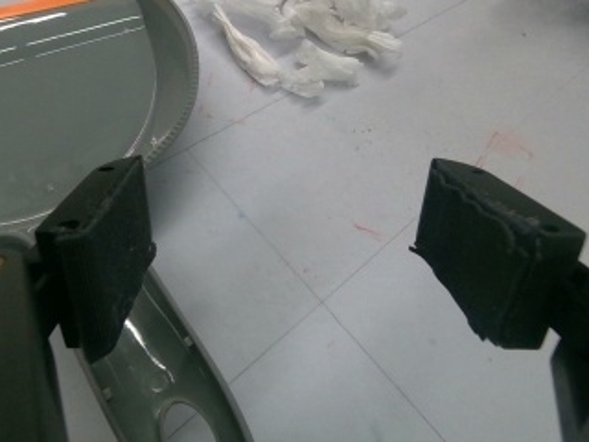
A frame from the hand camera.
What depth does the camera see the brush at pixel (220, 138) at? not found
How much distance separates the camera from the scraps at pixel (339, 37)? 23.3 cm
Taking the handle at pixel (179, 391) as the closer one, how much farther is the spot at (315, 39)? 11.0 cm
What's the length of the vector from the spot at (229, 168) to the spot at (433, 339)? 11.2 cm
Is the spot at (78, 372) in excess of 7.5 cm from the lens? yep
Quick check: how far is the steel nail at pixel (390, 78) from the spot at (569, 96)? no steel nail in view
